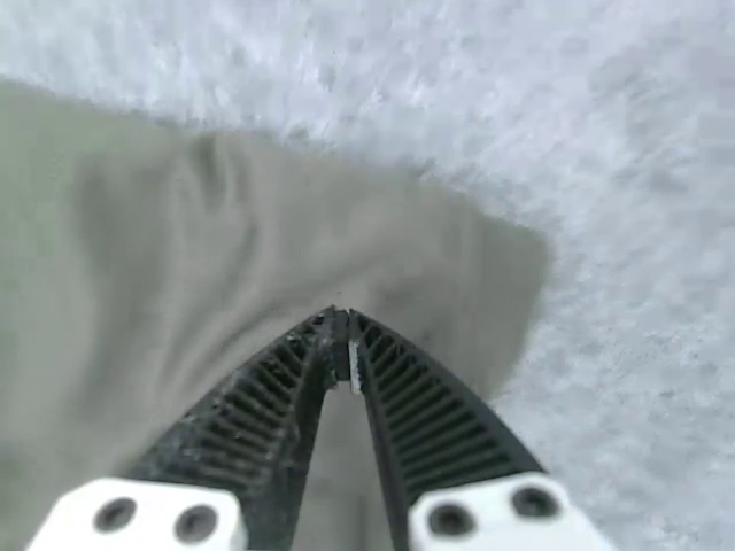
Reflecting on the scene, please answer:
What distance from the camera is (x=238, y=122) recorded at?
145 mm

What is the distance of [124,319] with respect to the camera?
155 mm

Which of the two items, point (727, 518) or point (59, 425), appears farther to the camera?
point (727, 518)

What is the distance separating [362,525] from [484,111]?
0.14 m

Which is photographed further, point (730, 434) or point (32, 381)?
point (730, 434)

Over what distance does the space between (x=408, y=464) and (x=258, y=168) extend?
93 millimetres

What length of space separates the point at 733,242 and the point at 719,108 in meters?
0.04

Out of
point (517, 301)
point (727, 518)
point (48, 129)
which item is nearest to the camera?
point (48, 129)

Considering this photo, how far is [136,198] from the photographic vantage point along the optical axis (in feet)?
0.49

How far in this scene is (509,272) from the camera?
0.527ft

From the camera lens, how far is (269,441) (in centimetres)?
9.1

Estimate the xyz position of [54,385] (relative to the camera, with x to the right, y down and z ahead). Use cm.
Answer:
(-9.2, 3.5, 15.6)

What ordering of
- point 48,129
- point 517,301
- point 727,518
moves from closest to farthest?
point 48,129, point 517,301, point 727,518

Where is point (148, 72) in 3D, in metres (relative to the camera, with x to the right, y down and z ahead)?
(-0.057, -0.052, 0.140)

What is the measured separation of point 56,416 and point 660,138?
19.9 cm

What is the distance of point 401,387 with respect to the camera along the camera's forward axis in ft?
0.35

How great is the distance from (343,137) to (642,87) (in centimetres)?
8.8

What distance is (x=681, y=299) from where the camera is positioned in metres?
0.17

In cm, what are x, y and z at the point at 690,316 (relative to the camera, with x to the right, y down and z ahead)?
(10.7, 1.6, 17.0)

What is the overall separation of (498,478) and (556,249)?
0.10 m

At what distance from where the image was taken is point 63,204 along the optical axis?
146 millimetres

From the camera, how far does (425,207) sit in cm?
15.4

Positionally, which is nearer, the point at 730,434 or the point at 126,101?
the point at 126,101
